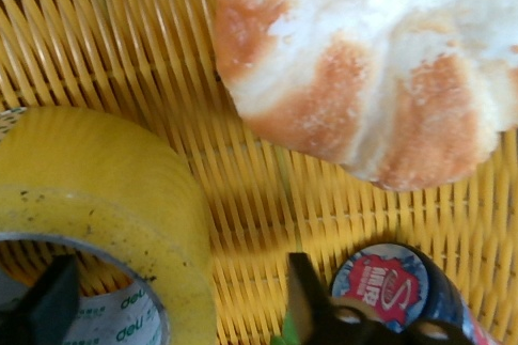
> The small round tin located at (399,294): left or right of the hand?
right
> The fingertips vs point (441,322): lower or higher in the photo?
higher
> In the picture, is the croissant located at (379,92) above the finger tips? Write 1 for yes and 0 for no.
1
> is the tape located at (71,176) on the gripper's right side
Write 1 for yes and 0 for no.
0
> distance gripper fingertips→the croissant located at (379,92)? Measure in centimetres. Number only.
10.4
